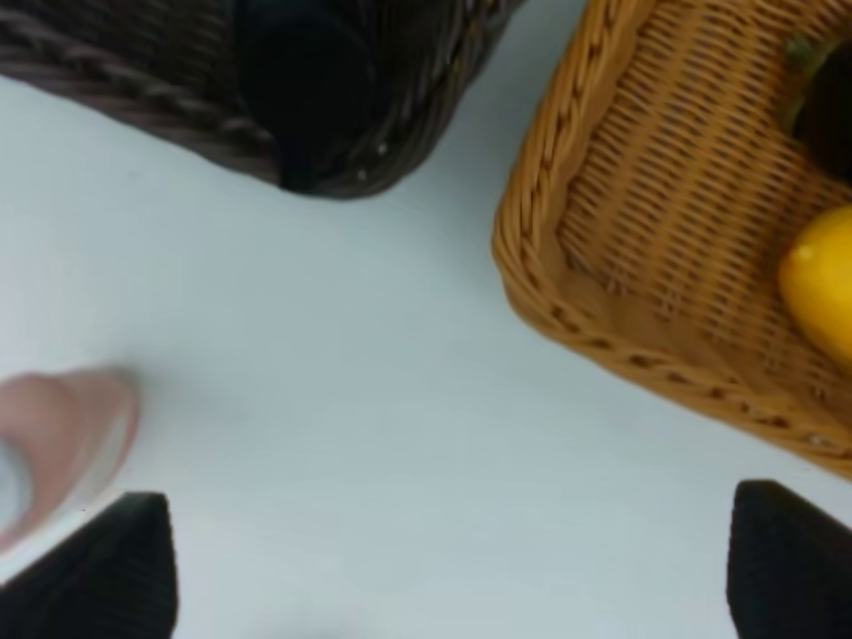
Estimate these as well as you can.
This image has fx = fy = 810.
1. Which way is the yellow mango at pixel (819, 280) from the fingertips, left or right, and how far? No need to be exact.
Seen from the wrist camera, the yellow mango at pixel (819, 280) is offset from the fingertips by 5 inches right.
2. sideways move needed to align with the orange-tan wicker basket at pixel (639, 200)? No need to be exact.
The side offset from the fingertips to the orange-tan wicker basket at pixel (639, 200) works out to 3 inches right.
